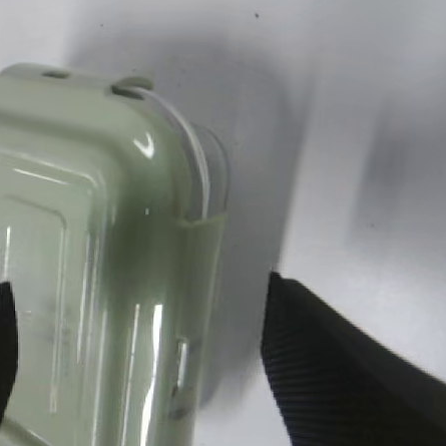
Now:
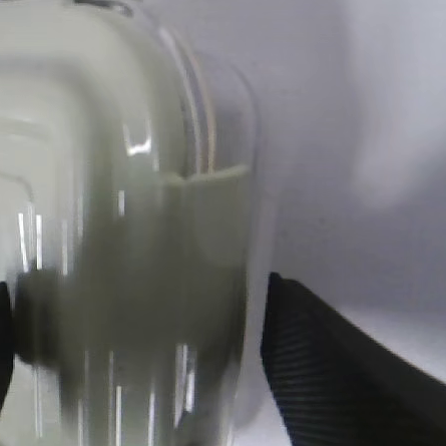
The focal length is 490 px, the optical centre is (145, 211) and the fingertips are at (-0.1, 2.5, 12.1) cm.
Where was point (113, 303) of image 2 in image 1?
[132, 306]
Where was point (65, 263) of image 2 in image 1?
[94, 278]
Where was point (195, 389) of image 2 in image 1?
[185, 370]
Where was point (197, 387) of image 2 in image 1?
[186, 369]
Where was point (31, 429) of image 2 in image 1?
[48, 406]
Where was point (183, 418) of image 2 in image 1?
[175, 391]
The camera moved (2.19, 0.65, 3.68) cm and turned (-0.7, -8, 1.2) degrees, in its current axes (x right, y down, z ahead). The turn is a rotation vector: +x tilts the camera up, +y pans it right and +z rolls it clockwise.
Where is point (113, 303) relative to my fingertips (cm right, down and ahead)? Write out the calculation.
Same point in image 1: (132, 306)
Lens distortion: small
Corrected for the turn = (132, 306) rotated by (0.7, 8, -1.2) degrees = (203, 300)
Disparity in x = 203 − 113 = 90 px
Pixels from centre = 203 − 145 = 58 px
Depth = (focal length × move right − pixels from centre × move ahead) ÷ disparity = (490 × 2.19 − 58 × 3.68) ÷ 90 = (1073.1 − 213.44) ÷ 90 = 859.66 ÷ 90 = 9.6 cm
Right of the camera = (x − centre x) × depth ÷ focal length = (113 − 145) × 9.6 ÷ 490 = -0.6 cm
Down from the camera = (y − centre y) × depth ÷ focal length = (303 − 211) × 9.6 ÷ 490 = 1.8 cm
From the fingertips = (right, down, depth) − fingertips = (-0.6, 1.8, 9.6) − (-0.1, 2.5, 12.1) = (-0.5, -0.7, -2.5) cm
Between the fingers? maybe
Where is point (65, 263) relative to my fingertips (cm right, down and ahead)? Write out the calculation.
Same point in image 1: (94, 278)
Lens distortion: small
Corrected for the turn = (94, 278) rotated by (0.7, 8, -1.2) degrees = (164, 272)
Disparity in x = 164 − 65 = 99 px
Pixels from centre = 164 − 145 = 19 px
Depth = (focal length × move right − pixels from centre × move ahead) ÷ disparity = (490 × 2.19 − 19 × 3.68) ÷ 99 = (1073.1 − 69.92) ÷ 99 = 1003.18 ÷ 99 = 10.1 cm
Right of the camera = (x − centre x) × depth ÷ focal length = (65 − 145) × 10.1 ÷ 490 = -1.6 cm
Down from the camera = (y − centre y) × depth ÷ focal length = (263 − 211) × 10.1 ÷ 490 = 1.1 cm
From the fingertips = (right, down, depth) − fingertips = (-1.6, 1.1, 10.1) − (-0.1, 2.5, 12.1) = (-1.5, -1.4, -2.0) cm
Between the fingers? no
